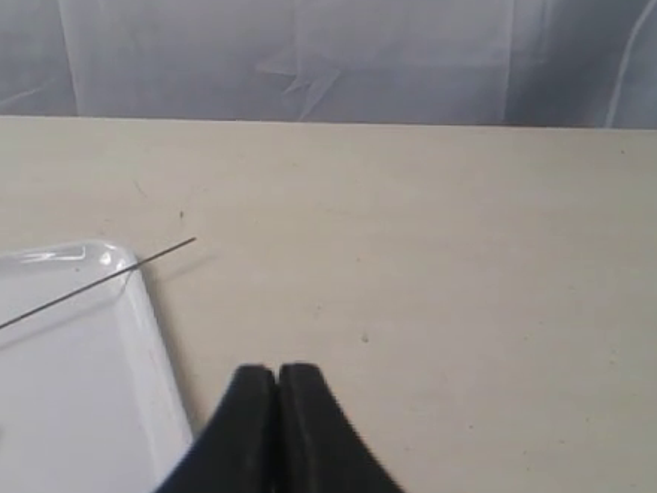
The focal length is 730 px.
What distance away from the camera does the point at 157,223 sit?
52.7 centimetres

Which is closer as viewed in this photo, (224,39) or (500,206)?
(500,206)

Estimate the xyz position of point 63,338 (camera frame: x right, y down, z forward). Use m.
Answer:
(-0.151, 0.052, 0.413)

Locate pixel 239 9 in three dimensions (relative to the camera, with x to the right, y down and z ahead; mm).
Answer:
(-91, -243, 744)

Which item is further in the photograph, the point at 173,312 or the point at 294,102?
the point at 294,102

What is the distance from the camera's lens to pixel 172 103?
0.811 meters

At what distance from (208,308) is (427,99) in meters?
0.445

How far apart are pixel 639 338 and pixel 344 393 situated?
180 mm

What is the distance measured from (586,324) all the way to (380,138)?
0.281m

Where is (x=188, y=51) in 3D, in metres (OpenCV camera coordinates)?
(-0.149, -0.209, 0.774)

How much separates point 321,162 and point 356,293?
0.187 meters

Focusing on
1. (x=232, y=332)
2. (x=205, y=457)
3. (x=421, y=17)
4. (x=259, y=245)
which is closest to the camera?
(x=205, y=457)

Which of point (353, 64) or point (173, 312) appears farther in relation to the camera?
point (353, 64)

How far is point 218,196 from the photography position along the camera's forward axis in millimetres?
565

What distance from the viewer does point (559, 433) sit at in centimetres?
37.7

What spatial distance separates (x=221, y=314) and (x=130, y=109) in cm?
45.4

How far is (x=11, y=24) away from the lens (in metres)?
0.765

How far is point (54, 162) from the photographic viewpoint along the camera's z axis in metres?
0.603

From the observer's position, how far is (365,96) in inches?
31.50

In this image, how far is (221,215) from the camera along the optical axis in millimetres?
539

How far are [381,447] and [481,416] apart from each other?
0.057 meters

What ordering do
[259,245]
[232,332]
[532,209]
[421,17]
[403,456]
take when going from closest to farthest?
[403,456] → [232,332] → [259,245] → [532,209] → [421,17]

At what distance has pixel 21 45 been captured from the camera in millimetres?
779
